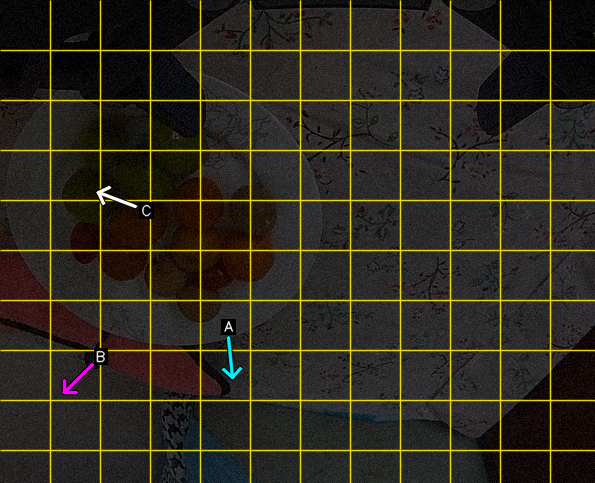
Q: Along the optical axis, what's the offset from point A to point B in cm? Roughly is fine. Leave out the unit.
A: 56
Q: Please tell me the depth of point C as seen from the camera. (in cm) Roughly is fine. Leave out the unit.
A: 24
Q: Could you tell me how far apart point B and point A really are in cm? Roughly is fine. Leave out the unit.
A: 80
